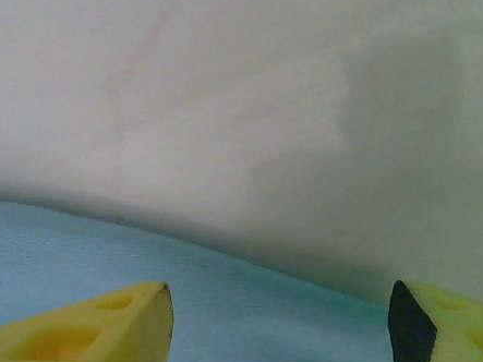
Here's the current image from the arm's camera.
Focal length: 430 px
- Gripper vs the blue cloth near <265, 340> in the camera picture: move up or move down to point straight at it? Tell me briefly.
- It's down.
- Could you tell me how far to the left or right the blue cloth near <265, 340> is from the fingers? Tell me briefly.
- Probably 5 mm left.
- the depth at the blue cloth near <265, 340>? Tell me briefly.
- Estimated at 129 mm.
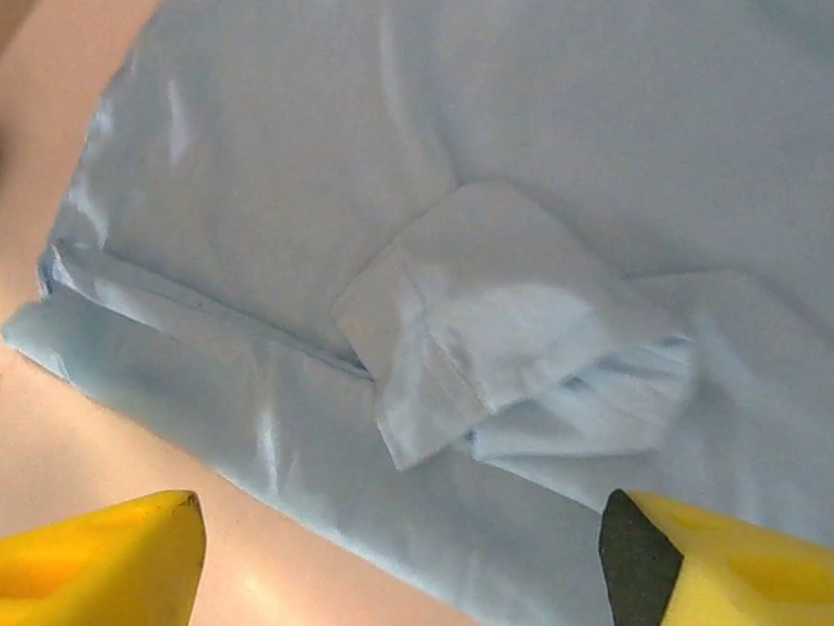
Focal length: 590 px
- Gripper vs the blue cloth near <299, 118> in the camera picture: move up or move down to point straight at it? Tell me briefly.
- It's up.
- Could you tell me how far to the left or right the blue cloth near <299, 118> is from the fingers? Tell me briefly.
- Probably 66 mm left.
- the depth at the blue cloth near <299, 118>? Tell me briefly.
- Estimated at 366 mm.
